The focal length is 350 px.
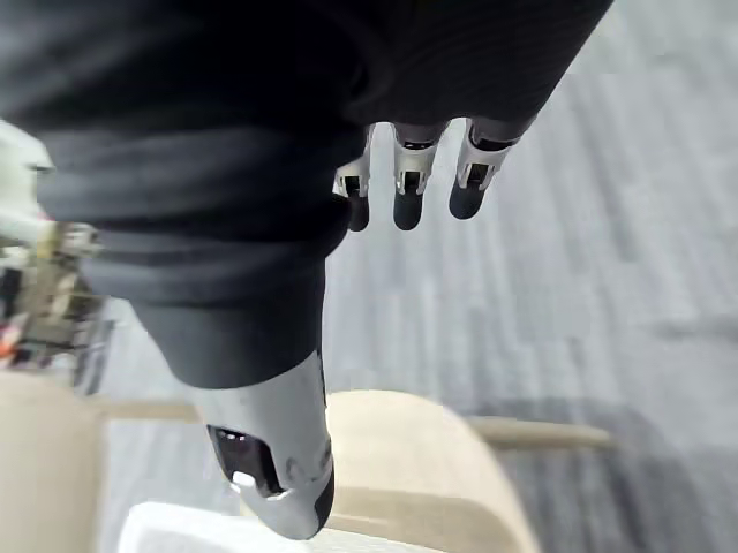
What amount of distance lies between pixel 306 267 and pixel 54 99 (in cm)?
3.9

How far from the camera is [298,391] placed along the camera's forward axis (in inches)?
2.97

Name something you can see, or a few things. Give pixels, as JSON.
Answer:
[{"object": "chair seat", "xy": [414, 460]}]

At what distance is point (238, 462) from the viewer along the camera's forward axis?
0.08m

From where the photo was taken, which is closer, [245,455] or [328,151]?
[328,151]

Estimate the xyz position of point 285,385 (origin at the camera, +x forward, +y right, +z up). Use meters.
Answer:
(0.072, -0.016, -0.020)

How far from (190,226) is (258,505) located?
2.96 inches

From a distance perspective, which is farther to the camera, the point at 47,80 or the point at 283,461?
the point at 283,461

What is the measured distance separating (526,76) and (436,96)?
2.1 centimetres

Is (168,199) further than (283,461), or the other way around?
(283,461)

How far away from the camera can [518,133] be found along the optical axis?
0.369ft

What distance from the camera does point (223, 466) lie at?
0.275 ft

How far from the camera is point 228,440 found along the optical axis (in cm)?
7.7

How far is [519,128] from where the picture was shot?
0.353ft

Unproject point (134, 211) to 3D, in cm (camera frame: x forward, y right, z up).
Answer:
(5.0, -3.2, 1.1)

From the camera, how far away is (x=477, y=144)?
128 millimetres

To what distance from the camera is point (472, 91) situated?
8.2cm
